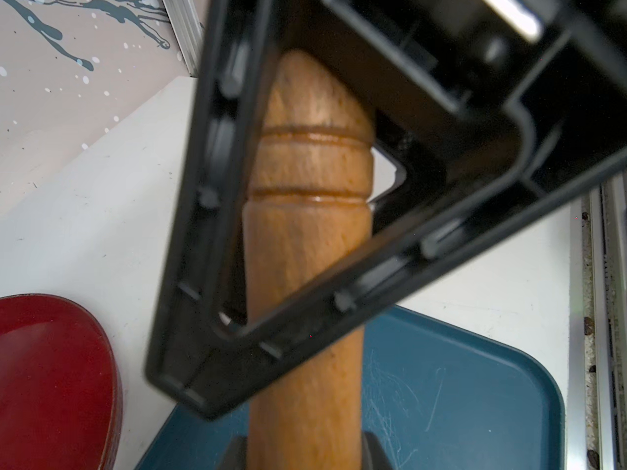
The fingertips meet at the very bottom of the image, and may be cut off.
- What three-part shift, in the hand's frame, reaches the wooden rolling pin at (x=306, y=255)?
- 0 centimetres left, 6 centimetres up and 1 centimetre back
